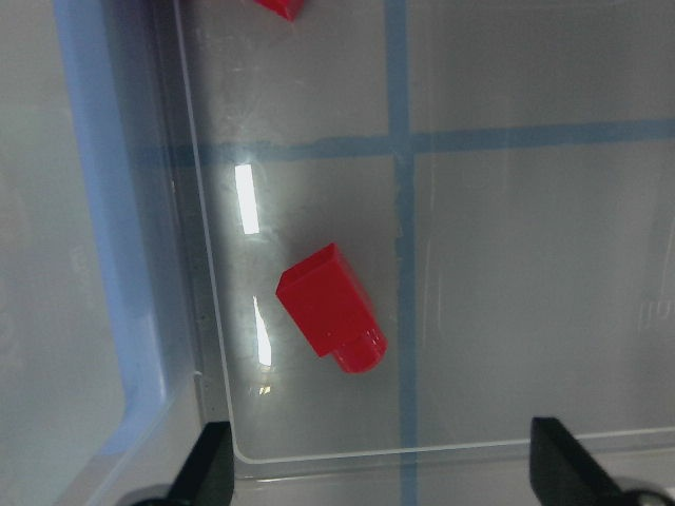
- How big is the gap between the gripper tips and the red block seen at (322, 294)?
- 6.7 centimeters
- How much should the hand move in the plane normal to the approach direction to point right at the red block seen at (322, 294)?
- 2.1 centimeters to the left; 3.5 centimeters up
